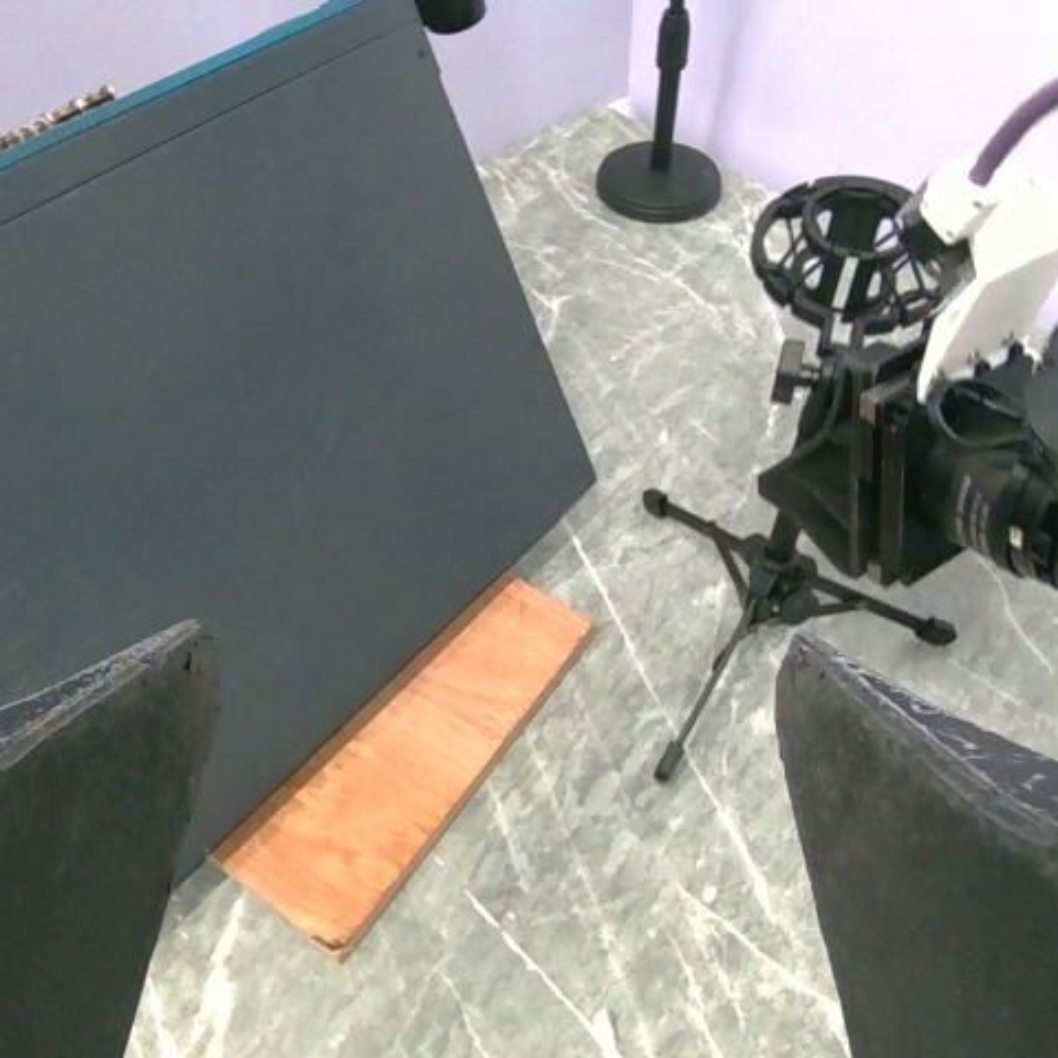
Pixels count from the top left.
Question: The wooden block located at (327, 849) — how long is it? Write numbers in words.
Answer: Twenty-two centimetres

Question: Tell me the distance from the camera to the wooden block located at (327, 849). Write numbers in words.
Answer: Forty-six centimetres

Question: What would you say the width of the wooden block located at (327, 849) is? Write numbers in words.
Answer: Seven centimetres

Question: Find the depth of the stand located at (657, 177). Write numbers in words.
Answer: Eighty-two centimetres

